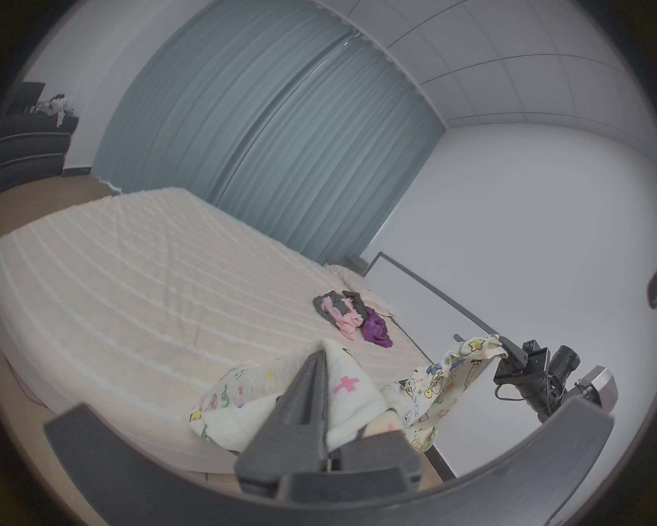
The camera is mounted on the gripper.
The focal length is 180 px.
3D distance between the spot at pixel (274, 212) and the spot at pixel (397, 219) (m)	1.39
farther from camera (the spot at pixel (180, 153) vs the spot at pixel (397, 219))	spot at pixel (397, 219)
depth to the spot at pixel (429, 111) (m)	1.70
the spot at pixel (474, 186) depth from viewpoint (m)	1.30
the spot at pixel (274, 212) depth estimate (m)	1.69
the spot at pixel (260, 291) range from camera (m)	0.69
